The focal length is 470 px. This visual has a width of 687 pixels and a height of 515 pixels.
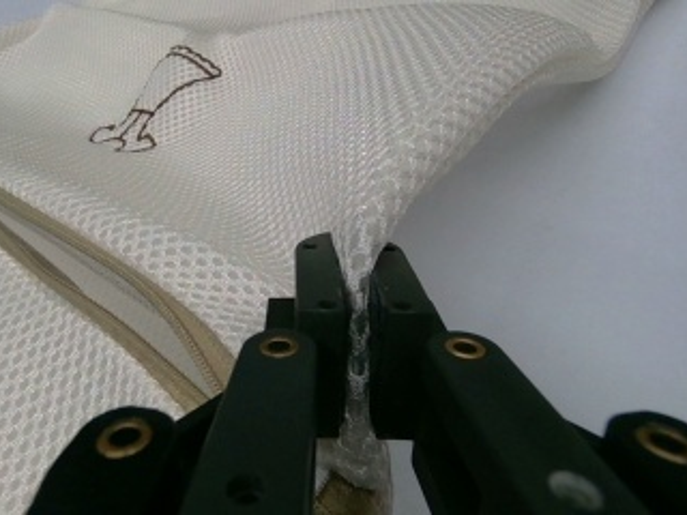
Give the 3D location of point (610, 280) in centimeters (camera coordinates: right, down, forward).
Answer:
(9.9, 0.8, 18.2)

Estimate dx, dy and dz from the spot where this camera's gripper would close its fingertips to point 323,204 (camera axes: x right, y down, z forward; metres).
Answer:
(-0.007, -0.027, 0.066)

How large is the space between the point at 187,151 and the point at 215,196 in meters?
0.04

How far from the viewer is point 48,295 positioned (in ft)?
0.53

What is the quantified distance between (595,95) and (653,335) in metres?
0.13

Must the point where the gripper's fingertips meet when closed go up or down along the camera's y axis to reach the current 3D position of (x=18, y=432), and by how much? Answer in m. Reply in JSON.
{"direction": "down", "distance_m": 0.044}

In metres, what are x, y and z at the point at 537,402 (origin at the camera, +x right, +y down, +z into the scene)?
(0.024, 0.018, 0.060)

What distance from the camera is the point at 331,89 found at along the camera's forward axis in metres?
0.21

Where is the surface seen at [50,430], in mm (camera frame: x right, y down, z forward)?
(-84, 49, 126)

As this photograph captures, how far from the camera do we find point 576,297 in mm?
179

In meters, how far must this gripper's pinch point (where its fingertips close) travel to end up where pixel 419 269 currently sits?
0.09

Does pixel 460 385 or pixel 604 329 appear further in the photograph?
pixel 604 329

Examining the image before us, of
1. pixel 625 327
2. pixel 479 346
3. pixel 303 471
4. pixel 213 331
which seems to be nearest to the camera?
pixel 303 471

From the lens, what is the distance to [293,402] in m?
0.06

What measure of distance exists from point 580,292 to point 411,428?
0.13m

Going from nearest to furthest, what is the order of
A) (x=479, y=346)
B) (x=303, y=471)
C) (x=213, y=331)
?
(x=303, y=471), (x=479, y=346), (x=213, y=331)

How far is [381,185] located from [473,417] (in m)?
0.07

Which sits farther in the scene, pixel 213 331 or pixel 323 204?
pixel 323 204

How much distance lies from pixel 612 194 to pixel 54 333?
0.23 metres

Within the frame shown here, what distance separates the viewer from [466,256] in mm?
194

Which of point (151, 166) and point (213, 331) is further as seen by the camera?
point (151, 166)

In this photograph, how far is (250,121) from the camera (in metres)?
0.23

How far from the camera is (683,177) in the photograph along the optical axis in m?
0.21

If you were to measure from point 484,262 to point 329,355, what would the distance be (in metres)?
0.13

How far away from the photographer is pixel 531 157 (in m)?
0.22

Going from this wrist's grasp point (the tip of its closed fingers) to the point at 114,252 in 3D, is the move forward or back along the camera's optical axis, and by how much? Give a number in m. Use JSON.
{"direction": "forward", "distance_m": 0.029}

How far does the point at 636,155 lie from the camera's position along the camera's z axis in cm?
21.8
